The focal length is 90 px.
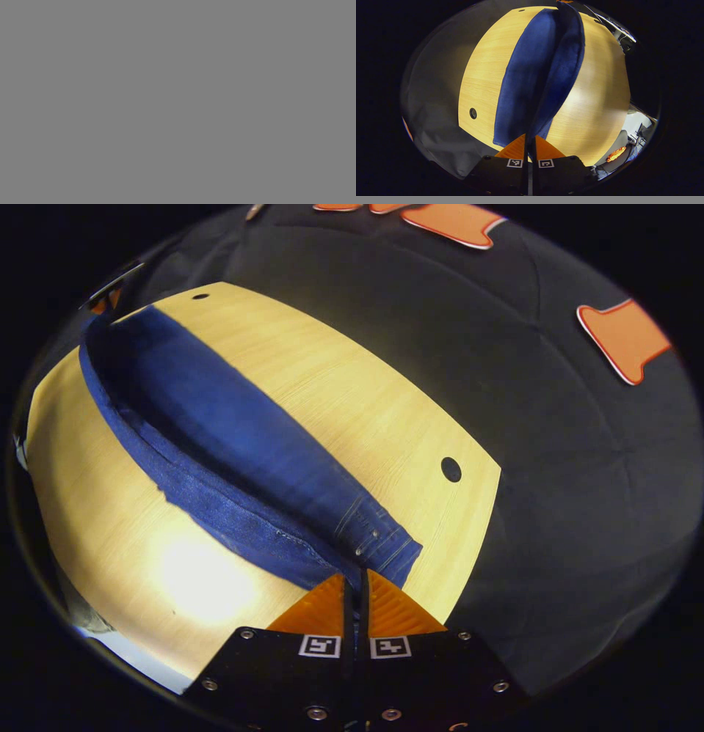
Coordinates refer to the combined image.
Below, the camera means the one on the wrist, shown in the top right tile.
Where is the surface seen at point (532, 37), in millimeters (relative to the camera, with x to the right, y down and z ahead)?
(15, -287, 271)

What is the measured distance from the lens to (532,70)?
282 millimetres

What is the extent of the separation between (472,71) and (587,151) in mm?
688

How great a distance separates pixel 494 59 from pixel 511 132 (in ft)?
1.214

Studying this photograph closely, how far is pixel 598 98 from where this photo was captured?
0.737 ft

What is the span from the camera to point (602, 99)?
21.9 cm

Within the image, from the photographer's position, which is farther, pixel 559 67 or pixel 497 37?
pixel 497 37

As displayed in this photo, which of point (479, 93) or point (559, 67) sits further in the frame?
point (479, 93)

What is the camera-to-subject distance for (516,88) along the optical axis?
0.296 metres

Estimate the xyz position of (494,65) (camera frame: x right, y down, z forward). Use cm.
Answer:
(-15.8, -17.3, 34.0)

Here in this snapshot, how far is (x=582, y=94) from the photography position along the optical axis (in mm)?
241

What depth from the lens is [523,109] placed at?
290mm

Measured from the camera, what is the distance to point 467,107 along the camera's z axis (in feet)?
1.279

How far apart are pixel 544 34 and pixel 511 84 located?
271mm

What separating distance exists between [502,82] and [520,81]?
0.248 ft

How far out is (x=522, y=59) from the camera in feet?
0.947
